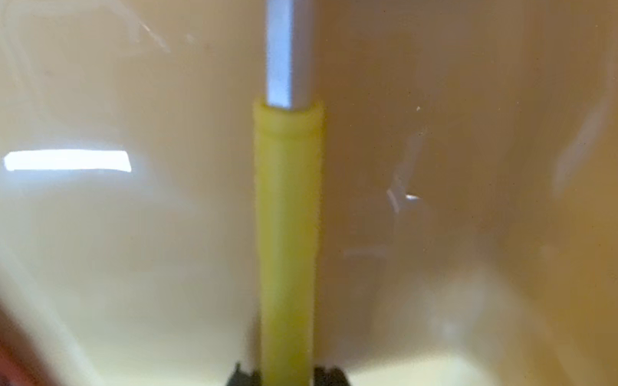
How far from the spot at pixel (369, 87) is the spot at pixel (143, 289)?
[A] 10 cm
[B] 5 cm
[C] 18 cm
[D] 3 cm
B
Taking depth into account, what's the distance between the spot at pixel (532, 384) and the spot at pixel (69, 32)?
[A] 9 cm
[B] 14 cm
A
What is the distance between the spot at pixel (271, 257) and the spot at pixel (503, 200), measured point to point?
[A] 1 cm
[B] 2 cm
[C] 4 cm
C
Estimate depth: the spot at pixel (271, 257).
[A] 24 cm
[B] 16 cm
[C] 11 cm
[D] 8 cm
D
Is the spot at pixel (532, 384) located more distant from the camera compared to the spot at pixel (369, 87)?
[A] Yes
[B] No
A
In this picture, how far from the camera is the spot at pixel (459, 132)?
[A] 4 cm
[B] 3 cm
[C] 5 cm
[D] 8 cm
D
